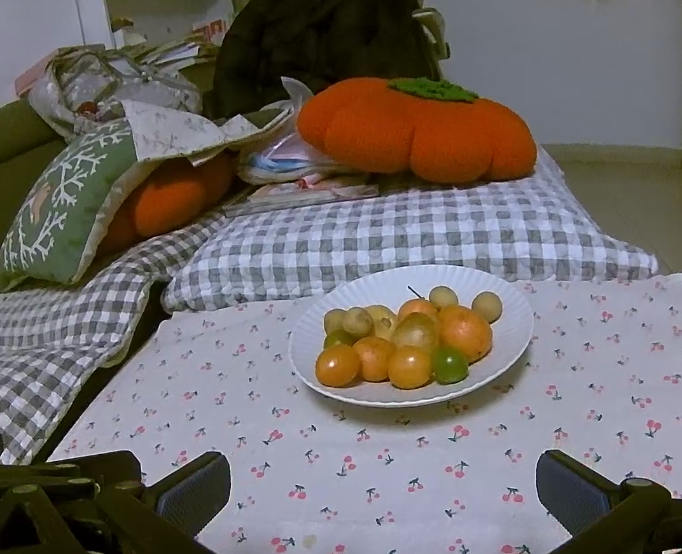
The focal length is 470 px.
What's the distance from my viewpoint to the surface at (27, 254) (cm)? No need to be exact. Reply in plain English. Looking through the camera, the surface at (27, 254) is about 63 centimetres away.
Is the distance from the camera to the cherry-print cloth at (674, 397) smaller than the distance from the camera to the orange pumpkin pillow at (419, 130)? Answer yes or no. Yes
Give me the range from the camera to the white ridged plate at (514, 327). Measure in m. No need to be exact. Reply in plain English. The distance between the lens and the white ridged plate at (514, 327) is 0.37 metres.
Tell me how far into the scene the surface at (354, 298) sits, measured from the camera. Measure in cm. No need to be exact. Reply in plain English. From the viewpoint of this photo, the surface at (354, 298) is 47 centimetres away.
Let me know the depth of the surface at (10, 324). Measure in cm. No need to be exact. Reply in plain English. Seen from the camera, the surface at (10, 324) lies at a depth of 65 centimetres.
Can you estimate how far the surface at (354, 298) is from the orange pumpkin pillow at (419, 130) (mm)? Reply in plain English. The estimated distance from the surface at (354, 298) to the orange pumpkin pillow at (419, 130) is 266 millimetres.
